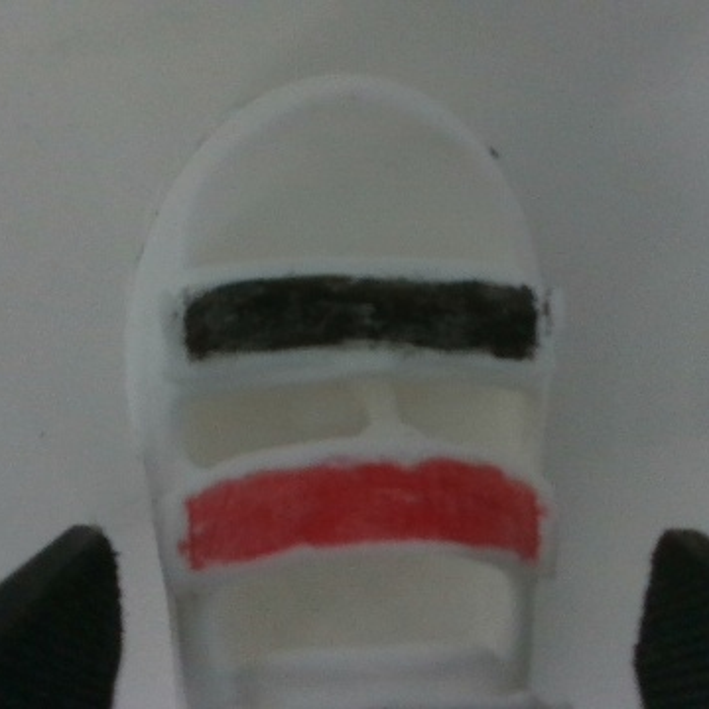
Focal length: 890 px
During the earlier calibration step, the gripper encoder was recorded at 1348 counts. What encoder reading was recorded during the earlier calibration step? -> The recorded encoder reading was 1348 counts.
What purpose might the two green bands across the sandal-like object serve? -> The bands are black and red, not green.
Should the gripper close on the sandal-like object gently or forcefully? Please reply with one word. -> Gently
What planar move lines the claw up with the small white strapped shoe at (345, 394), no forward motion? A rough figure will do. -> left by 1 cm, up by 3 cm
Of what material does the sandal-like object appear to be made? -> It appears to be made of moulded plastic or rubber.
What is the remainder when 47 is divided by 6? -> The remainder is 5.
